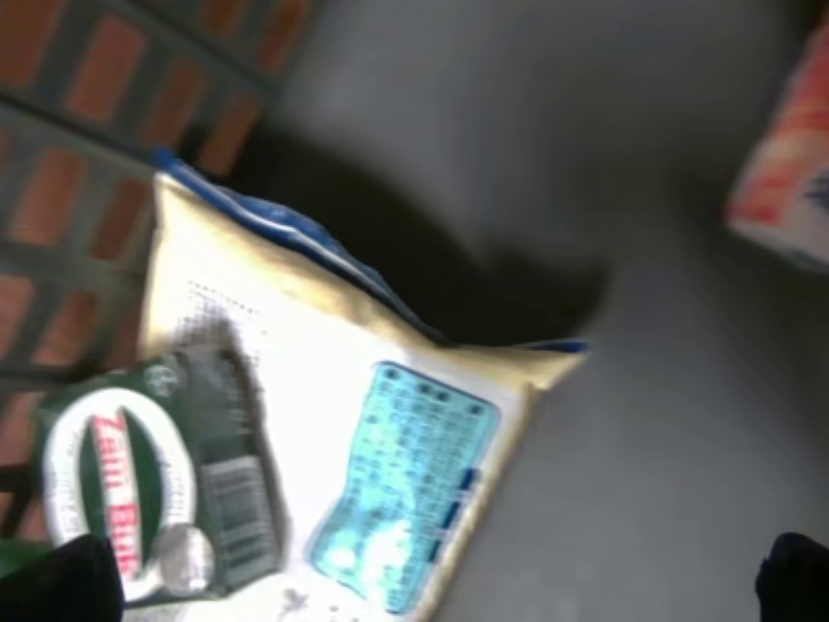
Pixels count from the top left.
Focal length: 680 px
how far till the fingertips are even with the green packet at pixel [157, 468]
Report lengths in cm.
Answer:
7 cm
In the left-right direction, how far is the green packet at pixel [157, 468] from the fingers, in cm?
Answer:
Left by 7 cm
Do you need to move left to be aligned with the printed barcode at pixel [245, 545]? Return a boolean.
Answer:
True
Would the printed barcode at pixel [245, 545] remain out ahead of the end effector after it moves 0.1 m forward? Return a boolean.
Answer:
False
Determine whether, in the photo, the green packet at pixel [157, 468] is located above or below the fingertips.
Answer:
Above
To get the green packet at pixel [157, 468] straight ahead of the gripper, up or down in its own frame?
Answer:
Down
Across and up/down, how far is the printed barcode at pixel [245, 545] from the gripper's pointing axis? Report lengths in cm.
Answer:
Left by 5 cm, down by 5 cm
